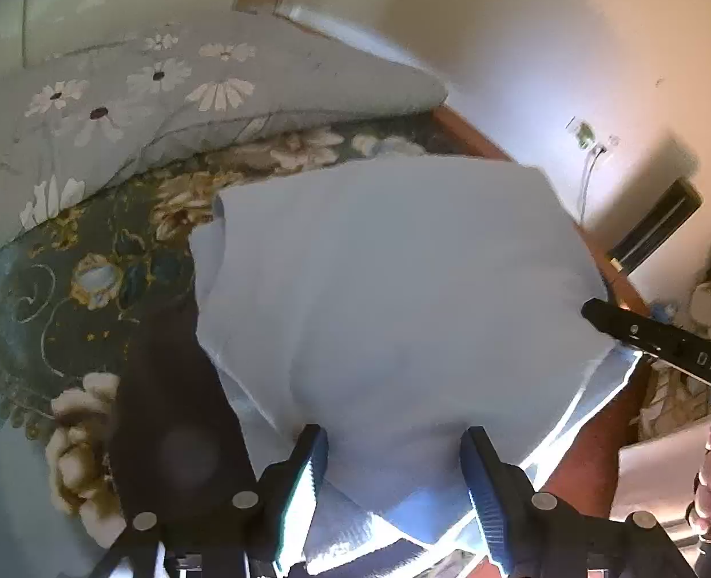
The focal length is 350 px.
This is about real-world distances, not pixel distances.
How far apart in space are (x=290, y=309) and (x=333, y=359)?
0.088 ft

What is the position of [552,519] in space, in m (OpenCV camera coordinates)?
(0.044, 0.051, 0.057)

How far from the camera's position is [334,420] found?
122mm

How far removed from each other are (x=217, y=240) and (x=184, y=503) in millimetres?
126

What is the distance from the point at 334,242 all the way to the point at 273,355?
57 millimetres

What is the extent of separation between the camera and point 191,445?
15.2 cm

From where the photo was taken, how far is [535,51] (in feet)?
3.362

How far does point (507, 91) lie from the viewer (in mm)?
1221

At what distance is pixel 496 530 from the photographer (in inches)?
2.59

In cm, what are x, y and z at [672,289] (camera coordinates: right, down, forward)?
(136.4, -5.3, 106.0)

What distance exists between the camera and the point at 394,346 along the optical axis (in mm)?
135

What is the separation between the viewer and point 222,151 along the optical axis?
500 millimetres

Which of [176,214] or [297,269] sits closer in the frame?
[297,269]

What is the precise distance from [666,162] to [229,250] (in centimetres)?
154.0

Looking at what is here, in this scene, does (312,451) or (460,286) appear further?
(460,286)

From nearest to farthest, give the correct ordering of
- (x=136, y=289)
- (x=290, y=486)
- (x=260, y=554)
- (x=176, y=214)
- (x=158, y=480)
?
(x=260, y=554)
(x=290, y=486)
(x=158, y=480)
(x=136, y=289)
(x=176, y=214)

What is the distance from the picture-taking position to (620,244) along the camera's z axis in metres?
1.152
